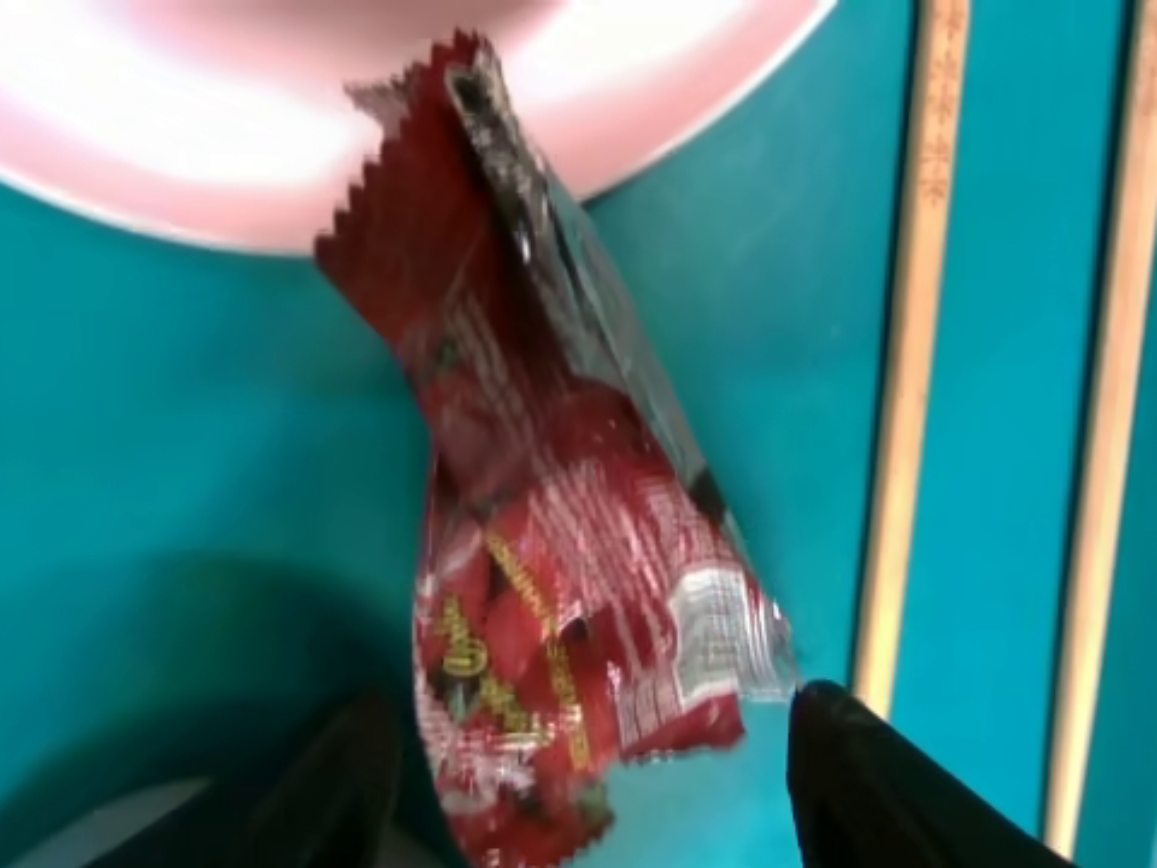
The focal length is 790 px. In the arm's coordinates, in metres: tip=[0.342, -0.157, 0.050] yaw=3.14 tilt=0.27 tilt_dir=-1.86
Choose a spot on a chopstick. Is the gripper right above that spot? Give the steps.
Chopstick: at (1143, 165)
Going straight down, the gripper lands at: (577, 603)
Error right in the picture ~ 0.100 m
Error up in the picture ~ 0.072 m
Picture right, in the arm's axes = (cos(yaw), sin(yaw)) = (cos(3.14), sin(3.14)) = (-1.000, 0.002)
Picture up, in the arm's axes = (-sin(yaw), cos(yaw)) = (-0.002, -1.000)
Move = error right * picture right + error up * picture up = 0.100 * (-1.000, 0.002) + 0.072 * (-0.002, -1.000) = (-0.100, -0.072) m
Goal = tip + move = (0.342, -0.157) + (-0.100, -0.072) = (0.242, -0.229) m
Distance to move = sqrt((-0.100)**2 + (-0.072)**2) = 0.123 m
Lined up (within 0.02 m)? 0.123 >= 0.02, so no
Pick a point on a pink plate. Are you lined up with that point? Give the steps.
Pink plate: at (153, 109)
Going straight down, the gripper lands at: (577, 603)
Error right in the picture ~ -0.061 m
Error up in the picture ~ 0.075 m
Picture right, in the arm's axes = (cos(yaw), sin(yaw)) = (cos(3.14), sin(3.14)) = (-1.000, 0.002)
Picture up, in the arm's axes = (-sin(yaw), cos(yaw)) = (-0.002, -1.000)
Move = error right * picture right + error up * picture up = -0.061 * (-1.000, 0.002) + 0.075 * (-0.002, -1.000) = (0.061, -0.075) m
Goal = tip + move = (0.342, -0.157) + (0.061, -0.075) = (0.403, -0.232) m
Distance to move = sqrt(0.061**2 + (-0.075)**2) = 0.097 m
Lined up (within 0.02 m)? 0.097 >= 0.02, so no
